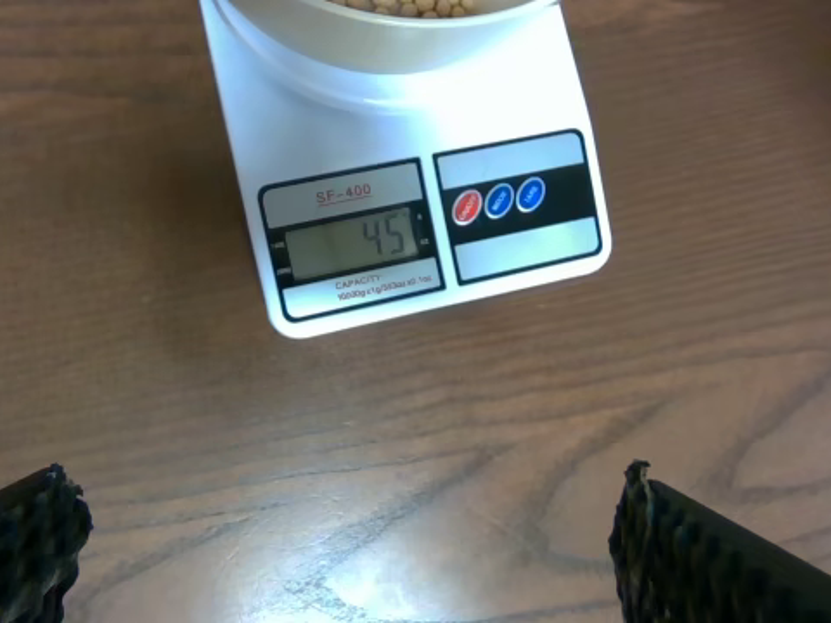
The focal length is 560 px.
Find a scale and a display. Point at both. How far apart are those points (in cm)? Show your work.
Scale: at (421, 184), depth ≈ 23.0 cm
Display: at (362, 241), depth ≈ 22.6 cm
Difference in the image plane ≈ 3.4 cm
Depth difference = 23.0 − 22.6 = 0.4 cm
Total distance = √(difference in the image plane² + depth difference²) = √(3.4² + 0.4²) = 3.4 cm
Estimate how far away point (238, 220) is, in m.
0.240
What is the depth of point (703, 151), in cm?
26.9
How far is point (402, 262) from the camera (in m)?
0.229
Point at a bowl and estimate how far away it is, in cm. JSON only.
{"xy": [367, 42], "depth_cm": 16.4}
